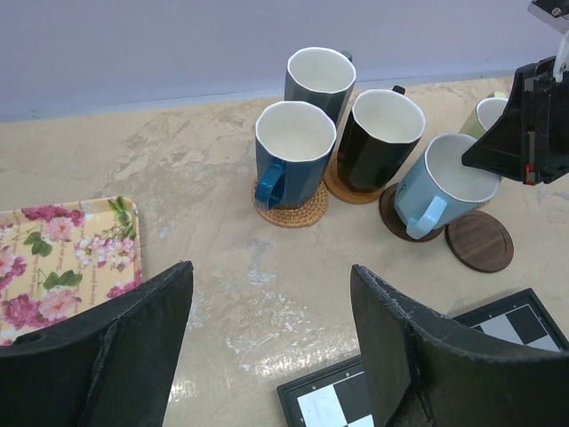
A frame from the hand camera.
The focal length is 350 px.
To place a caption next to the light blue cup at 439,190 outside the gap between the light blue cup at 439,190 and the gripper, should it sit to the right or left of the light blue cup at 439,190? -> right
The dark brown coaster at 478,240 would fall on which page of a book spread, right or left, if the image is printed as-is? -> right
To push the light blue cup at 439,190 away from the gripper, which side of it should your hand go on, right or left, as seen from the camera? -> left
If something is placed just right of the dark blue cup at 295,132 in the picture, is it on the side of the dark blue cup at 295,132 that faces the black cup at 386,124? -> yes
